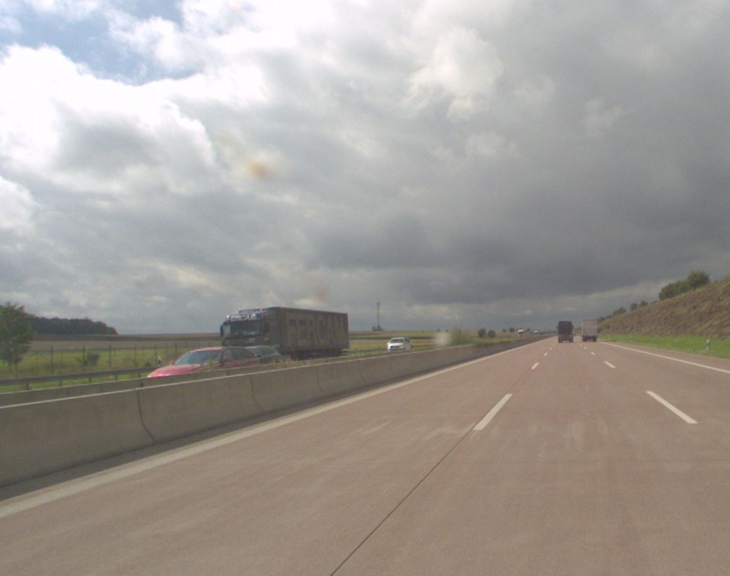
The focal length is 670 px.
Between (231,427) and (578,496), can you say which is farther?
(231,427)

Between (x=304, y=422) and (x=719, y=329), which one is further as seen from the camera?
(x=719, y=329)

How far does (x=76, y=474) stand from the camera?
8.78 metres

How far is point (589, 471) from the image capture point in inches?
269

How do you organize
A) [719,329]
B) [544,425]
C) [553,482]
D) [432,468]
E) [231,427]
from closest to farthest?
[553,482]
[432,468]
[544,425]
[231,427]
[719,329]

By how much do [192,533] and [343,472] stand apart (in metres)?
2.32

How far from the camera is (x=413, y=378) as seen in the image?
24.0m

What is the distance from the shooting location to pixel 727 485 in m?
5.75

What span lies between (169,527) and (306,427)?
607 cm

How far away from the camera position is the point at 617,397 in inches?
561

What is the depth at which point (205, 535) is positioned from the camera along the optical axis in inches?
225

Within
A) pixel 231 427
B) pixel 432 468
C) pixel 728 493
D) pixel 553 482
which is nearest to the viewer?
pixel 728 493

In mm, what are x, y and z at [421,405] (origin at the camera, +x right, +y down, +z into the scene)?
(1289, 2501, 14618)

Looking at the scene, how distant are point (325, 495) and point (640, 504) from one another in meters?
3.00

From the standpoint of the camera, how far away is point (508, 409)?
42.6ft

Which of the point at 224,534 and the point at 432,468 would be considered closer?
the point at 224,534

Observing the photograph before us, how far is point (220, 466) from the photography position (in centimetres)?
860

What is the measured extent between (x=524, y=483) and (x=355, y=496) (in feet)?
5.37

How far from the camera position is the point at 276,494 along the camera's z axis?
6.98 m

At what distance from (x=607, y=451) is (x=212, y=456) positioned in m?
5.11

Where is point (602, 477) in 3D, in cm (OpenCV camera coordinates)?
(243, 193, 650)

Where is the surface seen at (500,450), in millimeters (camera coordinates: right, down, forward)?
(1738, 2056, 8420)

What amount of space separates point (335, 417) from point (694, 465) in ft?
24.9
